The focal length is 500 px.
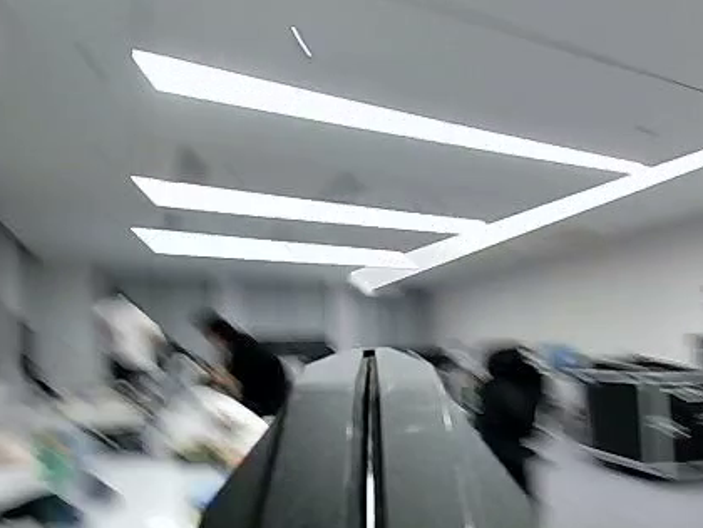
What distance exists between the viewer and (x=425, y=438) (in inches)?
2.54

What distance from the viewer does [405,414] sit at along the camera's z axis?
0.225 ft

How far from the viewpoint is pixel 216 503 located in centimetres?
6.1

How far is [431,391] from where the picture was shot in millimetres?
74

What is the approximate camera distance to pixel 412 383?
7.6 centimetres

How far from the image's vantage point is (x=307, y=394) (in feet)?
0.24
